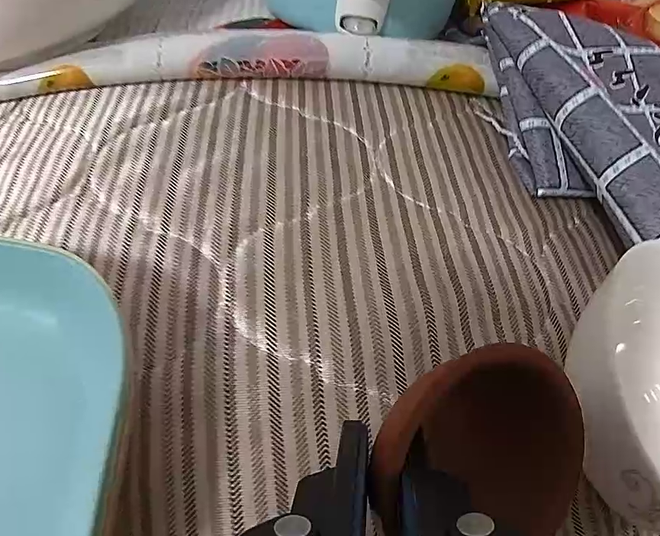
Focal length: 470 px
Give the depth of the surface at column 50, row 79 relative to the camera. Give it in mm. approx. 235 millimeters
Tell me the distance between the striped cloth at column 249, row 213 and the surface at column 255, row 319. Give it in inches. approx. 2.1 inches
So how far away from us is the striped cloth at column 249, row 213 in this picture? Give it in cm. approx. 20.9 centimeters
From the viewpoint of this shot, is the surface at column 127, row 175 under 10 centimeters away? no
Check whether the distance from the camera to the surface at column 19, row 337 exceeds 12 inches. no
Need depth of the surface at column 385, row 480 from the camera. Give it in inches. approx. 3.9 inches
